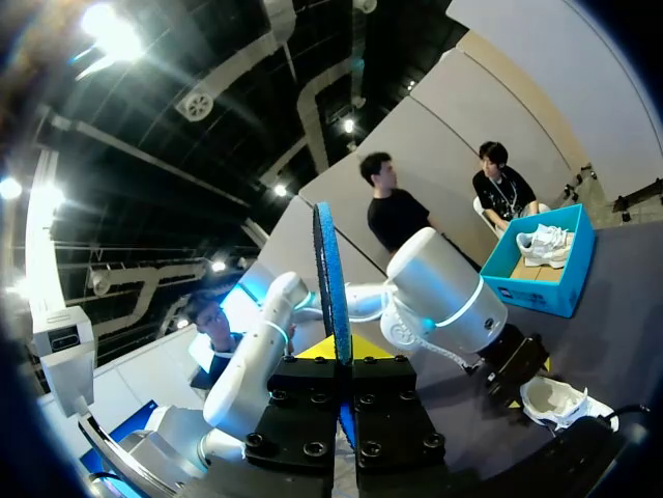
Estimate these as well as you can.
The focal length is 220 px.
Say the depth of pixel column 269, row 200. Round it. about 18 ft
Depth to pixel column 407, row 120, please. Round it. about 6 ft
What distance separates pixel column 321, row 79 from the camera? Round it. about 11 ft
